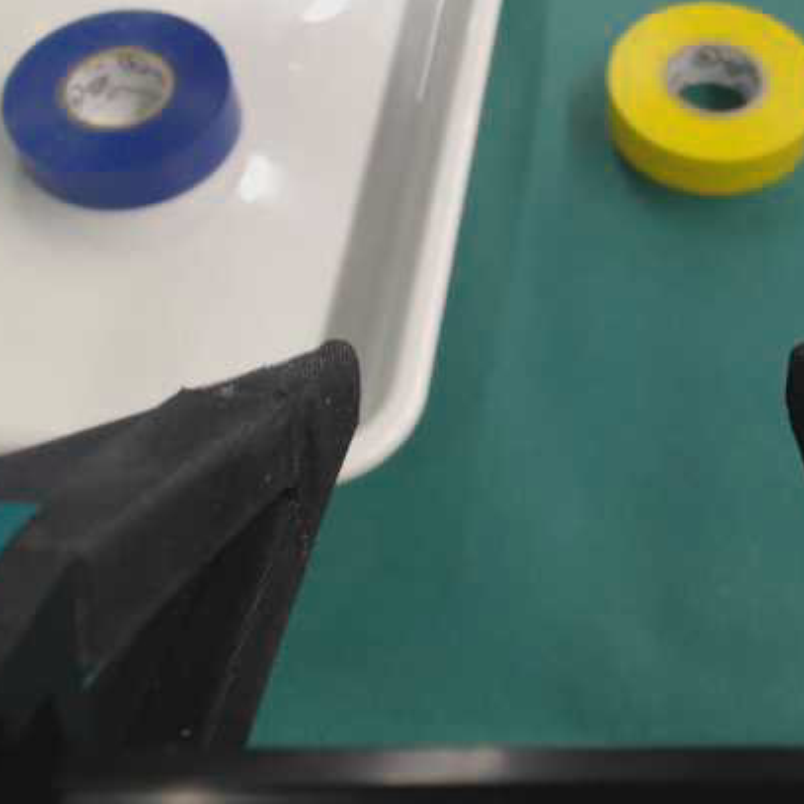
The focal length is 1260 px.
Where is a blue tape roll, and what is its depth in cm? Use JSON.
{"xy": [119, 103], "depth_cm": 43.9}
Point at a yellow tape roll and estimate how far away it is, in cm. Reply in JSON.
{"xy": [716, 87], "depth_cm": 45.7}
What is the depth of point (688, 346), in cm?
40.1
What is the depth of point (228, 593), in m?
0.136
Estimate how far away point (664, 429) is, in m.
0.385
